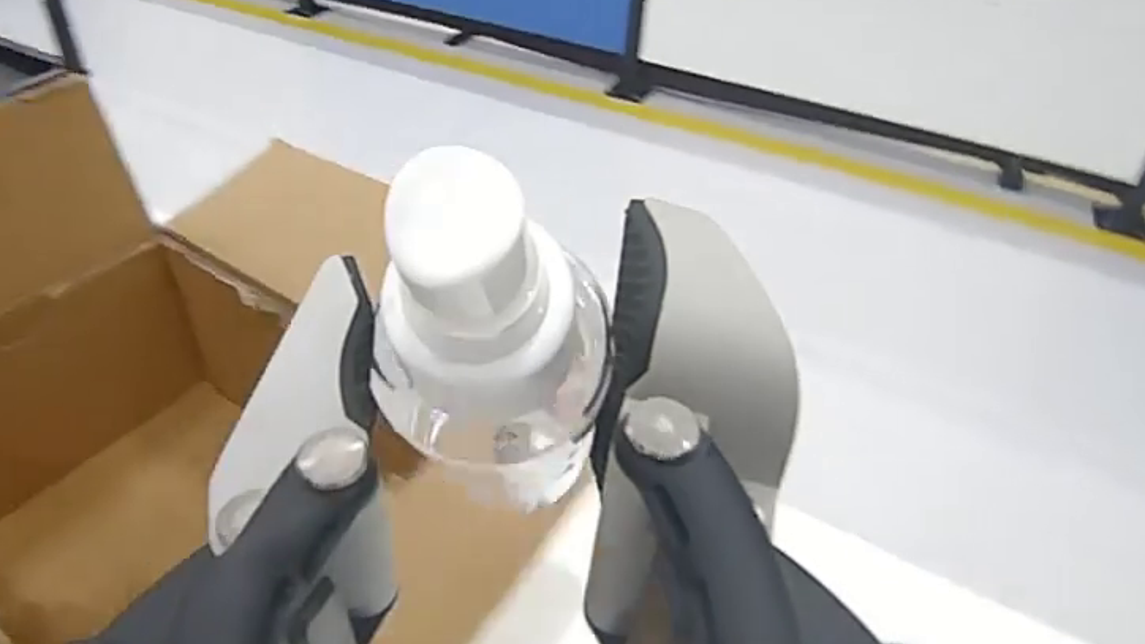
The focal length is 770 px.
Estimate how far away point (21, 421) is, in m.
0.514
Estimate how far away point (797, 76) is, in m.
2.379
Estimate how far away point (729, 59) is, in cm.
246.5
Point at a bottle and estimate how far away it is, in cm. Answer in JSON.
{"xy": [491, 325], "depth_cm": 9.3}
